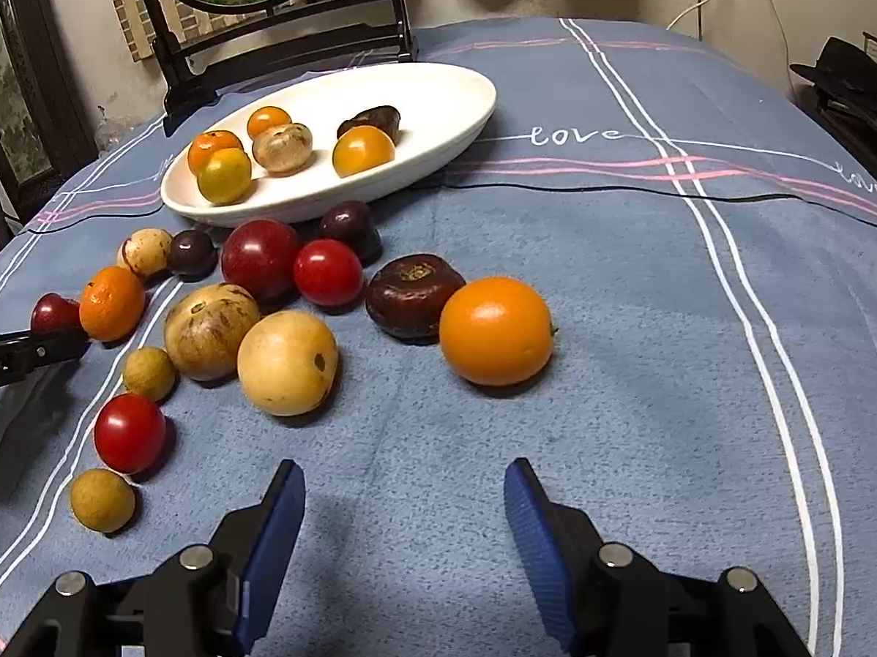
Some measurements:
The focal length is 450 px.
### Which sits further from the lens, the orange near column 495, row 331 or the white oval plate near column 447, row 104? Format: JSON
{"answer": "white oval plate"}

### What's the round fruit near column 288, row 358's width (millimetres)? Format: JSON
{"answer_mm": 36}

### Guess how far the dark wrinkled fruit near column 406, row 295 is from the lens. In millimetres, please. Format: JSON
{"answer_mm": 168}

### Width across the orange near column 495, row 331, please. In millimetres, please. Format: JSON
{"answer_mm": 37}

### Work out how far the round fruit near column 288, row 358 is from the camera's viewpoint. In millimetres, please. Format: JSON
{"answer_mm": 149}

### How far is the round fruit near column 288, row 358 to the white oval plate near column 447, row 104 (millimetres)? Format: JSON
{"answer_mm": 268}

